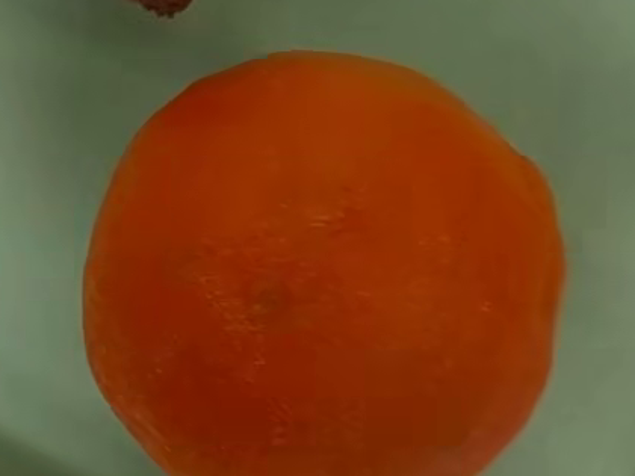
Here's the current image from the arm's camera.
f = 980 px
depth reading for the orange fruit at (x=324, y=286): 12 cm.
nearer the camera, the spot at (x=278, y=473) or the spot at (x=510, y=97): The spot at (x=278, y=473).
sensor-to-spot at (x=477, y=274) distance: 13 cm.
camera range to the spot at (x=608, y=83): 19 cm.
